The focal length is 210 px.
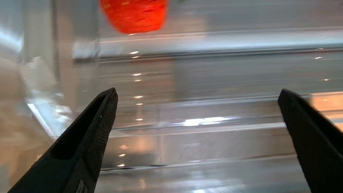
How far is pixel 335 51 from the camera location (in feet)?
0.939

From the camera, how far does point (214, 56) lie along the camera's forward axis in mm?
285

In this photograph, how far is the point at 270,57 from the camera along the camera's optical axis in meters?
0.289

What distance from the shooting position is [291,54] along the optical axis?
0.288 m

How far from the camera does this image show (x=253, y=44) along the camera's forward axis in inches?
11.20

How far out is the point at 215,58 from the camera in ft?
0.936

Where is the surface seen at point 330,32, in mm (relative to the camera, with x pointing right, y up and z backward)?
(210, 85, -272)

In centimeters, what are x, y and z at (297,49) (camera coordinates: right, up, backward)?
(17.5, 6.5, -28.8)

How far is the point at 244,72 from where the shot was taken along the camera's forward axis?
0.943 feet

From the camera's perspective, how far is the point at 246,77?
28.8 cm

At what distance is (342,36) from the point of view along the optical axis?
0.277 m

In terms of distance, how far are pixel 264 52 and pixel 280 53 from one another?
2.2 cm

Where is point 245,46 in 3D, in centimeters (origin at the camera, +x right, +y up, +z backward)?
(10.0, 6.7, -28.6)
